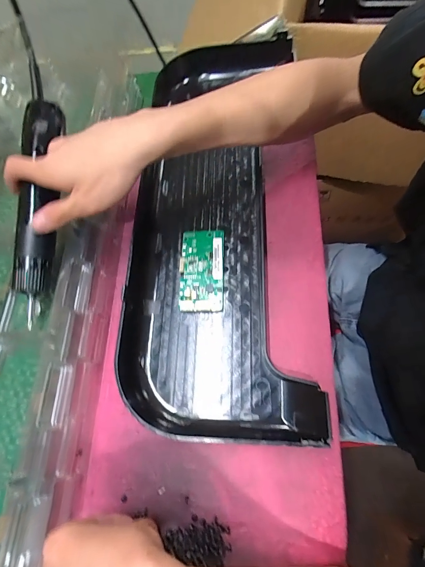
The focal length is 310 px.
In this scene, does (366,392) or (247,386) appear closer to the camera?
(247,386)

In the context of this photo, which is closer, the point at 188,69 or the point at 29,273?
the point at 29,273

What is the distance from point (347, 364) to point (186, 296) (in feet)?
1.05

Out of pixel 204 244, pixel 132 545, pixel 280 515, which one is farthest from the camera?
pixel 204 244

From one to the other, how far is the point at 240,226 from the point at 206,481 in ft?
0.86

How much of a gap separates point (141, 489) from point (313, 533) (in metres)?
0.15

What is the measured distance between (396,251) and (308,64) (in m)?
0.32

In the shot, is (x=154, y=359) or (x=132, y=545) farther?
(x=154, y=359)

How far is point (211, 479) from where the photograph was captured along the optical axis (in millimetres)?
281

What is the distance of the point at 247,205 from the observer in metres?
0.38

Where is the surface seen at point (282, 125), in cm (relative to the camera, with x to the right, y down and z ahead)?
(7.0, -15.6, 31.1)

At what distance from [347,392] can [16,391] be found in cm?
45.7

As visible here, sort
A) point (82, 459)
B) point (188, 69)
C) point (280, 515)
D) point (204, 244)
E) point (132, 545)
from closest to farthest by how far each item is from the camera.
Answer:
point (132, 545)
point (280, 515)
point (82, 459)
point (204, 244)
point (188, 69)

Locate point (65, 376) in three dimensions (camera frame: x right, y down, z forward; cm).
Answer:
(-13.2, 8.4, 28.2)

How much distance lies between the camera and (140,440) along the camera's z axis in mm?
301

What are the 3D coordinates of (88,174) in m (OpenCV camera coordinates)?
(-0.105, -0.092, 0.266)

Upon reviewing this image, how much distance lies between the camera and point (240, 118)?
0.934ft

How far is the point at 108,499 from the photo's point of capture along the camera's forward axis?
11.10 inches

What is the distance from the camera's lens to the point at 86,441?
303 millimetres

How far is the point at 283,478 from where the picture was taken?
272mm

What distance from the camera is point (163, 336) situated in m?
0.33

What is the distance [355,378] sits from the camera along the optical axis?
493 mm

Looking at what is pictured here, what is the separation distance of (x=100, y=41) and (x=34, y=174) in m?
0.35
